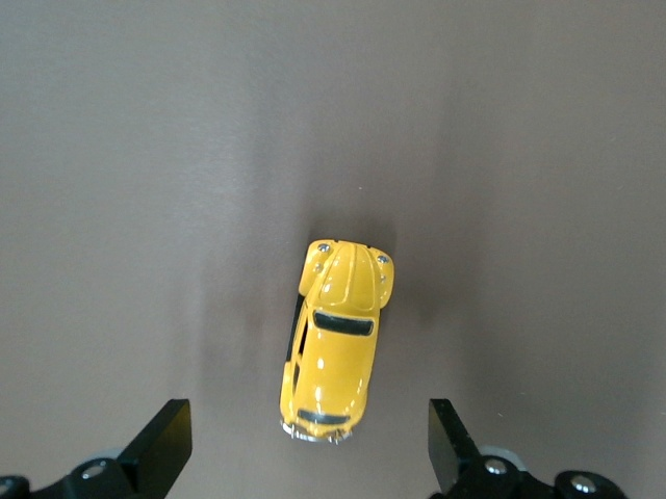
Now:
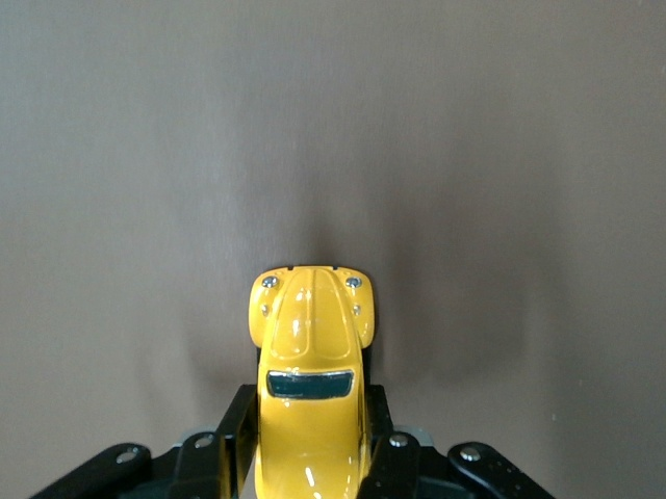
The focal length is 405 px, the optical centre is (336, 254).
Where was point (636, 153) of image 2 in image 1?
[589, 245]
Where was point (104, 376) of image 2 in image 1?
[180, 336]
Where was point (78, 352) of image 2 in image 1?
[163, 314]
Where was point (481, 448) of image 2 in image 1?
on the gripper
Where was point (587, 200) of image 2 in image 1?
[551, 270]
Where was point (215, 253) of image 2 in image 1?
[285, 259]
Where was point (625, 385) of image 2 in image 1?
[551, 402]
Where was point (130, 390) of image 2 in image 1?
[198, 349]
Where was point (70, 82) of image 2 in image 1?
[201, 111]
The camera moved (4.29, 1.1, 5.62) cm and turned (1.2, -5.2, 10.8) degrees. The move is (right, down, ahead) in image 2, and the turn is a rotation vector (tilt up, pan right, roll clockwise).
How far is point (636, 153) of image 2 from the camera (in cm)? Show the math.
Same point in image 1: (589, 245)
Lens distortion: small
Without the rotation = (589, 245) rotated by (-1.2, 5.2, -10.8) degrees = (637, 199)
Shift in y = 199 - 153 = 46 px
Pixels from centre = 199 - 254 = -55 px
Depth = (focal length · move down - pixels from centre · move ahead) / shift = (405 · 1.1 - (-55) · 5.62) / 46 = (445.5 - (-309.1)) / 46 = 754.6 / 46 = 16.4 cm
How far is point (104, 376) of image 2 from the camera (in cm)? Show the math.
Same point in image 1: (180, 336)
Lens distortion: small
Without the rotation = (180, 336) rotated by (-1.2, 5.2, -10.8) degrees = (238, 366)
Shift in x = 238 - 104 = 134 px
Pixels from centre = 238 - 336 = -98 px
Depth = (focal length · move right - pixels from centre · move ahead) / shift = (405 · 4.29 - (-98) · 5.62) / 134 = (1737.45 - (-550.76)) / 134 = 2288.21 / 134 = 17.1 cm
